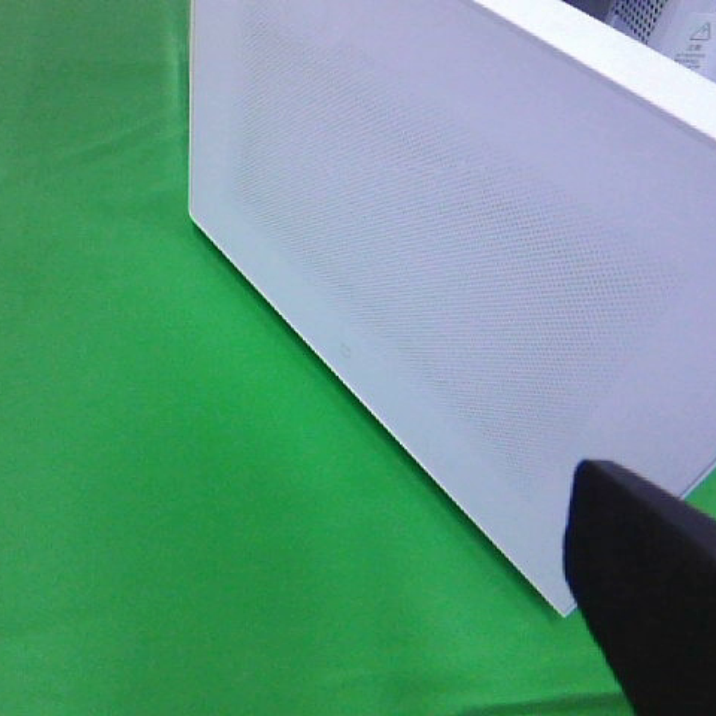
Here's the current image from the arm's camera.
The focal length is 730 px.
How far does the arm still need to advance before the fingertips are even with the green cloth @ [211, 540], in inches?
Looks like 8.2 in.
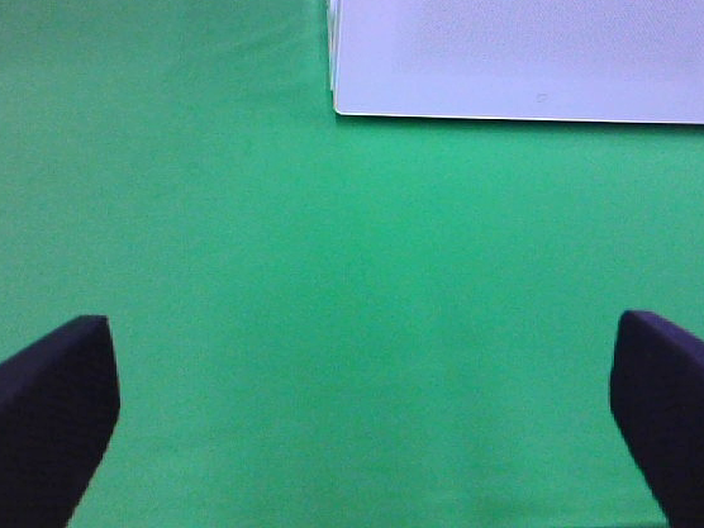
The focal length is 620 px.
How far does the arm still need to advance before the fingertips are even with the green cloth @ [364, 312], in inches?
Looks like 9.8 in.
